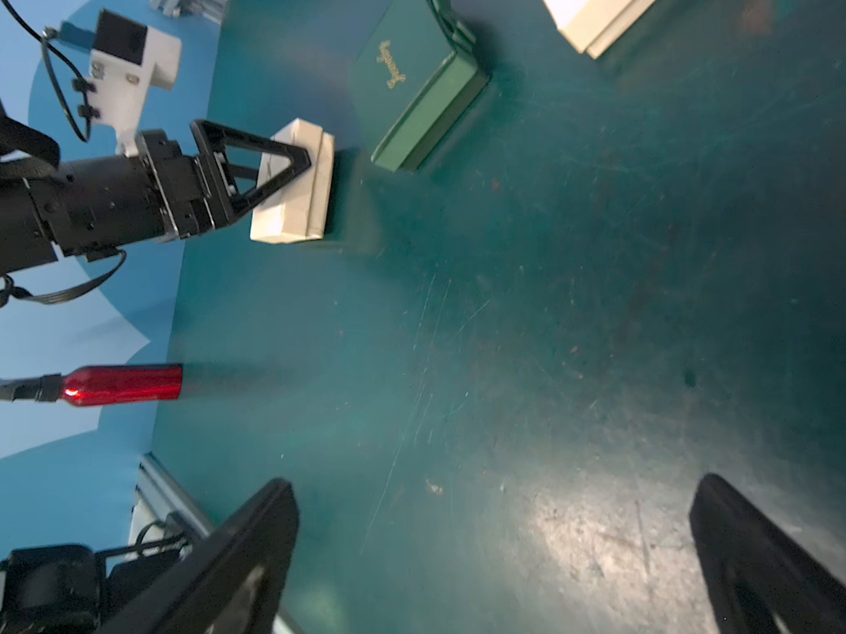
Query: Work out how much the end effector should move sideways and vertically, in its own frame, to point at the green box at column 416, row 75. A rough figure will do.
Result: You'd move 5 centimeters left and 8 centimeters up.
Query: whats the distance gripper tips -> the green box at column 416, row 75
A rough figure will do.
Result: The green box at column 416, row 75 is 22 centimeters away.
